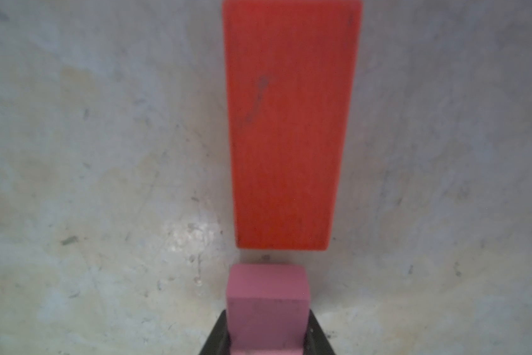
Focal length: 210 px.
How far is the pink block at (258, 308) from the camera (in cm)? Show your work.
Actual size: about 2.7 cm
Edges: (227, 308), (309, 308)
Size in the image = 309 - 227 = 82 px
Depth = focal length * actual size / size in the image = 210 * 2.7 / 82 = 6.9 cm
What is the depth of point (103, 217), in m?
0.078
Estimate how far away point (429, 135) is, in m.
0.066
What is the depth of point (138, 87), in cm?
6.1
